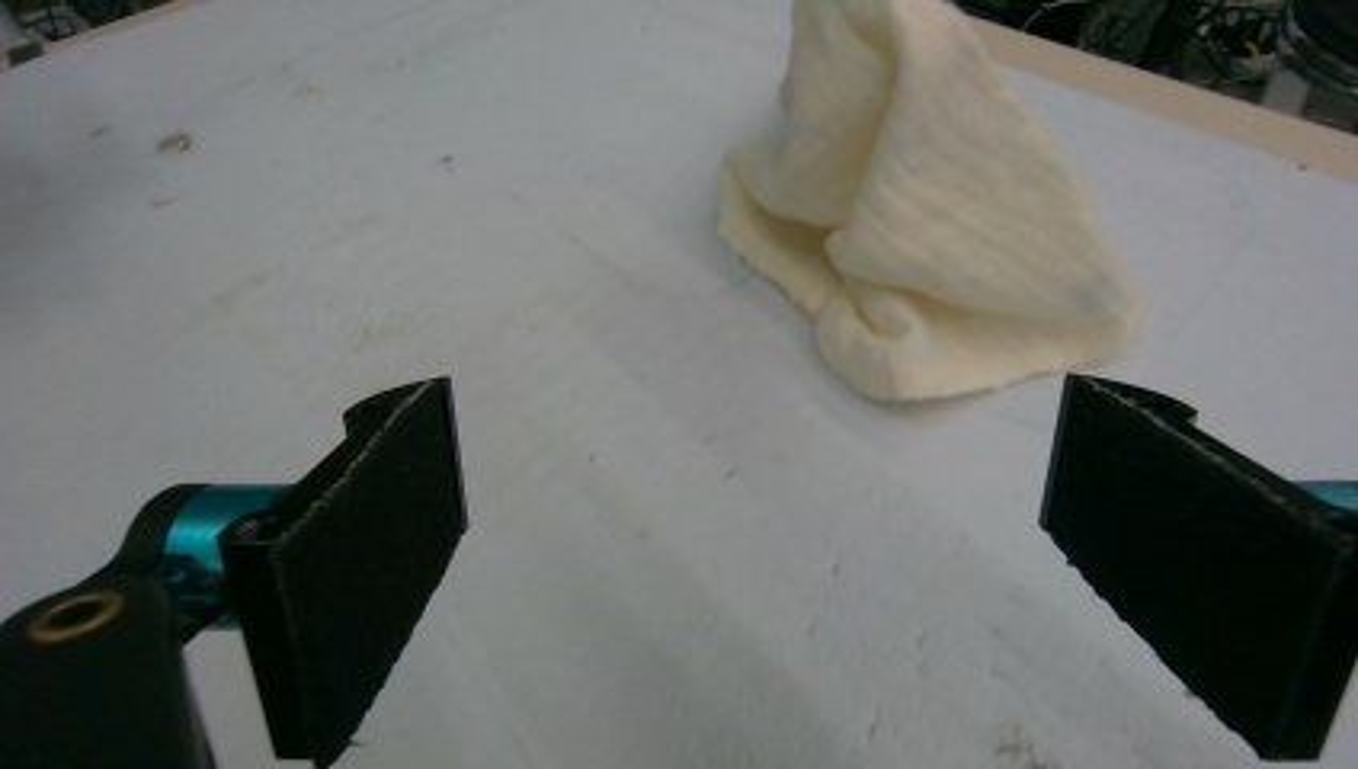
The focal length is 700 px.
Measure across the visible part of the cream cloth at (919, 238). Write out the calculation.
Real size ≈ 13.1 cm
Edge pixels: (791, 51), (1014, 376)
Size in the image = √((1014 - 791)² + (376 - 51)²) = 394 px
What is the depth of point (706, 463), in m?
0.218
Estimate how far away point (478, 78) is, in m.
0.386
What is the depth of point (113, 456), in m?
0.234
